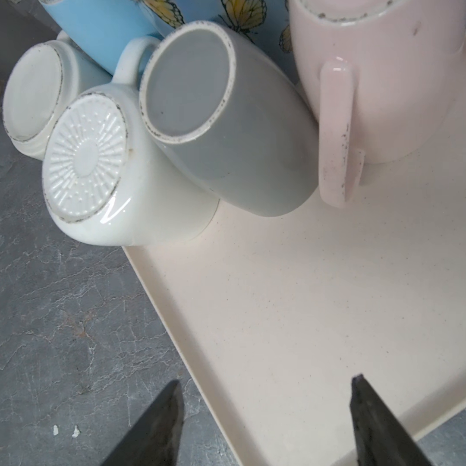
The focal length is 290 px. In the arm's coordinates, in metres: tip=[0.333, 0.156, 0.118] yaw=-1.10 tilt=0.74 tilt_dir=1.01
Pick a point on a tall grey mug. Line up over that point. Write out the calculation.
Tall grey mug: pixel (228, 118)
Going straight down, the gripper lands at: (331, 342)
Error right in the image: about -0.018 m
Error up in the image: about 0.098 m
Image right, in the arm's axes = (cos(yaw), sin(yaw)) = (cos(-1.10), sin(-1.10)) = (0.454, -0.891)
Image up, in the arm's axes = (-sin(yaw), cos(yaw)) = (0.891, 0.454)
Move = error right * image right + error up * image up = -0.018 * (0.454, -0.891) + 0.098 * (0.891, 0.454) = (0.079, 0.061) m
Target = tip + move = (0.333, 0.156) + (0.079, 0.061) = (0.412, 0.217) m
Distance to move = sqrt(0.079^2 + 0.061^2) = 0.100 m
Lined up already (within 0.02 m)? 0.100 >= 0.02, so no
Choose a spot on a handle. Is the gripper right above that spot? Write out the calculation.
Handle: pixel (340, 161)
Going straight down, the gripper lands at: (331, 342)
Error right in the image: about 0.020 m
Error up in the image: about 0.090 m
Image right, in the arm's axes = (cos(yaw), sin(yaw)) = (cos(-1.10), sin(-1.10)) = (0.454, -0.891)
Image up, in the arm's axes = (-sin(yaw), cos(yaw)) = (0.891, 0.454)
Move = error right * image right + error up * image up = 0.020 * (0.454, -0.891) + 0.090 * (0.891, 0.454) = (0.089, 0.023) m
Target = tip + move = (0.333, 0.156) + (0.089, 0.023) = (0.422, 0.179) m
Distance to move = sqrt(0.089^2 + 0.023^2) = 0.092 m
Lined up (within 0.02 m)? 0.092 >= 0.02, so no
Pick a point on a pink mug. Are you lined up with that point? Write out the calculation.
Pink mug: pixel (378, 35)
Going straight down, the gripper lands at: (331, 342)
Error right in the image: about 0.041 m
Error up in the image: about 0.114 m
Image right, in the arm's axes = (cos(yaw), sin(yaw)) = (cos(-1.10), sin(-1.10)) = (0.454, -0.891)
Image up, in the arm's axes = (-sin(yaw), cos(yaw)) = (0.891, 0.454)
Move = error right * image right + error up * image up = 0.041 * (0.454, -0.891) + 0.114 * (0.891, 0.454) = (0.120, 0.015) m
Target = tip + move = (0.333, 0.156) + (0.120, 0.015) = (0.453, 0.171) m
Distance to move = sqrt(0.120^2 + 0.015^2) = 0.121 m
Lined up (within 0.02 m)? 0.121 >= 0.02, so no
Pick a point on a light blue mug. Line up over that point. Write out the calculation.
Light blue mug: pixel (102, 20)
Going straight down, the gripper lands at: (331, 342)
Error right in the image: about -0.112 m
Error up in the image: about 0.179 m
Image right, in the arm's axes = (cos(yaw), sin(yaw)) = (cos(-1.10), sin(-1.10)) = (0.454, -0.891)
Image up, in the arm's axes = (-sin(yaw), cos(yaw)) = (0.891, 0.454)
Move = error right * image right + error up * image up = -0.112 * (0.454, -0.891) + 0.179 * (0.891, 0.454) = (0.109, 0.181) m
Target = tip + move = (0.333, 0.156) + (0.109, 0.181) = (0.442, 0.337) m
Distance to move = sqrt(0.109^2 + 0.181^2) = 0.211 m
Lined up already (within 0.02 m)? 0.211 >= 0.02, so no
